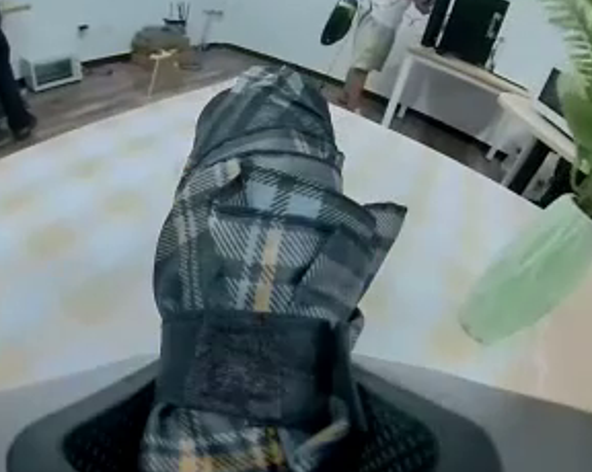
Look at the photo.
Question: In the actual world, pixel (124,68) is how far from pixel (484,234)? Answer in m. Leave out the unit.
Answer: 3.12

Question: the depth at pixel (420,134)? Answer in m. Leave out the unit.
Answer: 2.53

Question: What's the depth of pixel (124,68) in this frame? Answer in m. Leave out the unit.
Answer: 2.36

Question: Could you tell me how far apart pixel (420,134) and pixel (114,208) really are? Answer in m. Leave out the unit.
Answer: 2.74

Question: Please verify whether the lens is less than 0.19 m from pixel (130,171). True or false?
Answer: False.

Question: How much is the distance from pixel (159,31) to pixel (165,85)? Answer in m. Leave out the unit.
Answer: 0.81

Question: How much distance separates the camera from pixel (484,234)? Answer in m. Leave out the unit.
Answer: 0.34

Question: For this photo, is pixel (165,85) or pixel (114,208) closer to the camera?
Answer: pixel (114,208)

